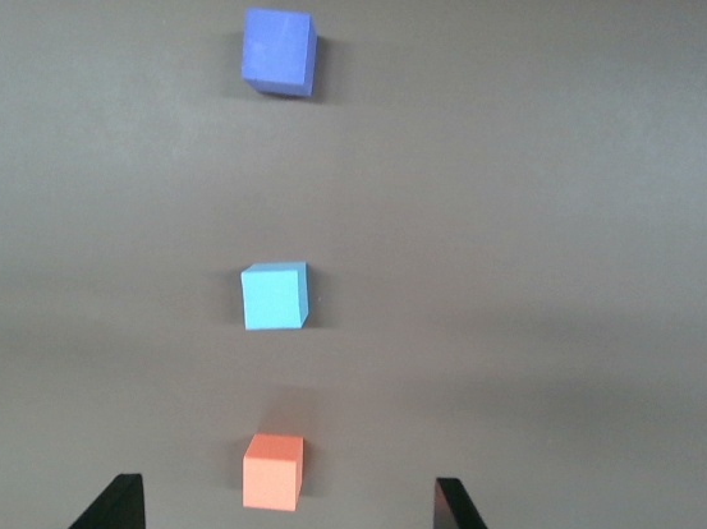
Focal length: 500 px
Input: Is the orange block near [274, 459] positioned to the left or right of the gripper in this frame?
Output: left
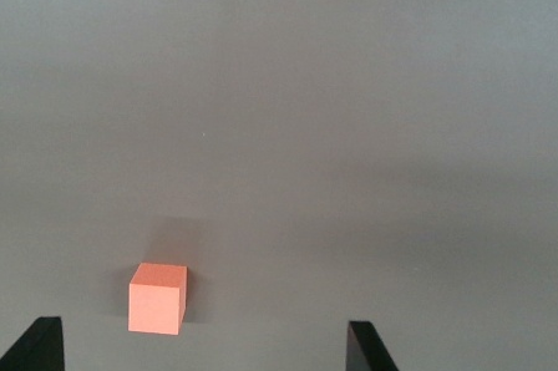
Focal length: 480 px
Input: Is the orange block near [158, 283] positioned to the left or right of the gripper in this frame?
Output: left
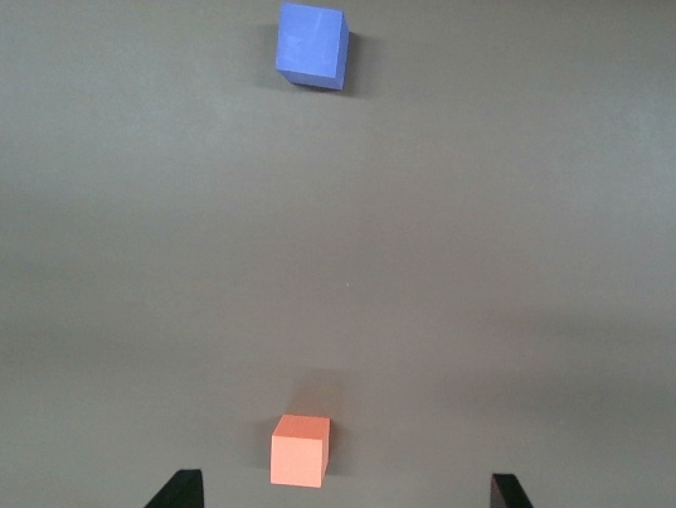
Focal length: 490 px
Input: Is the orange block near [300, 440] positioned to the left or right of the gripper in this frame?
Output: left
